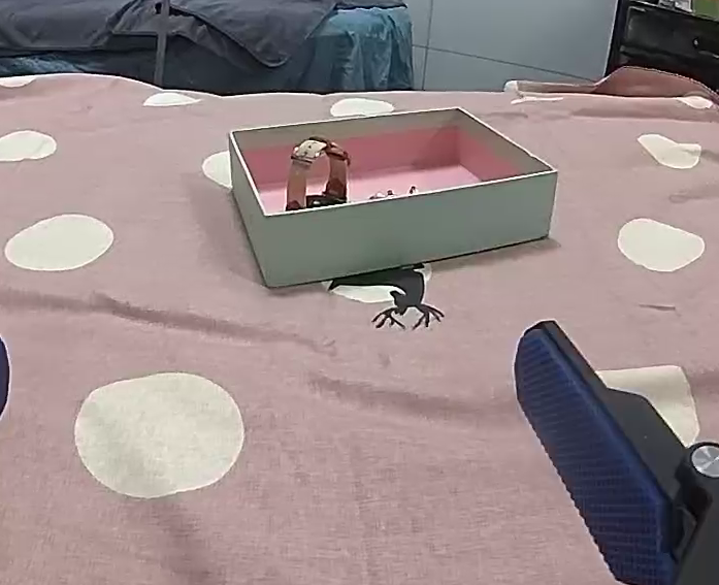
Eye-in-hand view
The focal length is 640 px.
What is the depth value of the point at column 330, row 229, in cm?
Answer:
36.5 cm
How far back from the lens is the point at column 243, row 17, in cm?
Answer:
100.2 cm
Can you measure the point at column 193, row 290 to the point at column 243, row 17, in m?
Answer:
0.813 m
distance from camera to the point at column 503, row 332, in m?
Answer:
0.337 m
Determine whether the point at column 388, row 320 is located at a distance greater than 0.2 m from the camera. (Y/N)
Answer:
Y
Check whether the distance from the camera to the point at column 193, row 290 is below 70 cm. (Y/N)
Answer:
Y
